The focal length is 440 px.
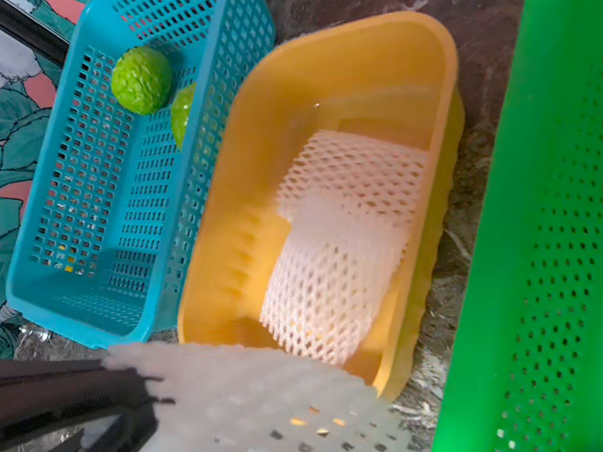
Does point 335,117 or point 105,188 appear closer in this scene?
point 335,117

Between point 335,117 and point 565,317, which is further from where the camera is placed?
point 335,117

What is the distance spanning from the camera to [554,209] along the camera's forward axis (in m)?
0.227

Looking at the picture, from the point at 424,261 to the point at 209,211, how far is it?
15.6 centimetres

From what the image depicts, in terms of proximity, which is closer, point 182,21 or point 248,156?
point 248,156

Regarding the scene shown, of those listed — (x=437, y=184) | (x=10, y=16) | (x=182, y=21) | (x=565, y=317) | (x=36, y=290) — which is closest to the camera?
(x=565, y=317)

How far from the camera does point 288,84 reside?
375 mm

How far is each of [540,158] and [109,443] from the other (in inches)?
7.63

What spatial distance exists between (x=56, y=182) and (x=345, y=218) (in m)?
0.343

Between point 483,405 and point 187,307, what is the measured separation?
20.2 cm

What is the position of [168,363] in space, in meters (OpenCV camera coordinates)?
(-0.039, 0.038, 0.125)

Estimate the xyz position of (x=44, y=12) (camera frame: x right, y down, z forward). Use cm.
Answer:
(-38.3, -30.3, 60.4)

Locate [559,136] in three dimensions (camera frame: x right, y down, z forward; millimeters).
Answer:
(102, -34, 226)

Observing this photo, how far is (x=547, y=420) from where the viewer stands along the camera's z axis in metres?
0.235

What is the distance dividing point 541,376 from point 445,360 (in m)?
0.071

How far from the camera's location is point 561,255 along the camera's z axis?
235 millimetres

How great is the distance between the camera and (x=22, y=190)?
2.047 feet

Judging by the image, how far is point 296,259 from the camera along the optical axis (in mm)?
313

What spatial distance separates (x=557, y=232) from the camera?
0.231 metres

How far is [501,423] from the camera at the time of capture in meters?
0.201

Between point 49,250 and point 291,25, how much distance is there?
0.340 metres

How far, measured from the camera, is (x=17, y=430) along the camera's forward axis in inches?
3.68

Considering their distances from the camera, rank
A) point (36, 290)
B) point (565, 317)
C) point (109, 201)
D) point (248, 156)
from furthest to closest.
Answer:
point (109, 201) → point (36, 290) → point (248, 156) → point (565, 317)
